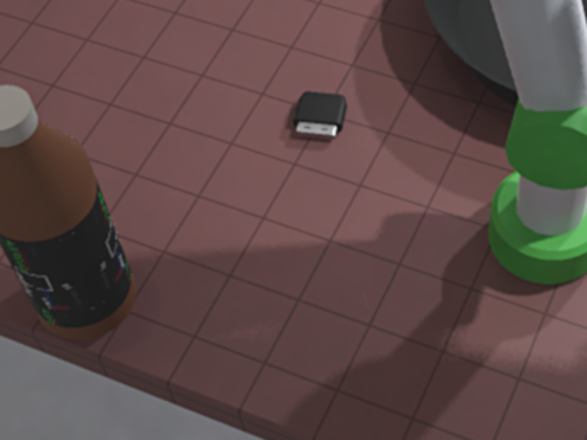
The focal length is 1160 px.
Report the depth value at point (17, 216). 62.2 cm.
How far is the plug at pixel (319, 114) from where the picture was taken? 80.1 cm.
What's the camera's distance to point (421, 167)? 78.1 cm.
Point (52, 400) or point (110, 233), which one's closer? Point (110, 233).
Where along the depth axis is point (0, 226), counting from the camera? 63.3 cm.
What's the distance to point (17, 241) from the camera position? 64.0 cm.
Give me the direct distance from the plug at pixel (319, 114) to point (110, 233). 19.0 cm.
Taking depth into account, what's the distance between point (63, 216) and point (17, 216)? 2.4 cm.
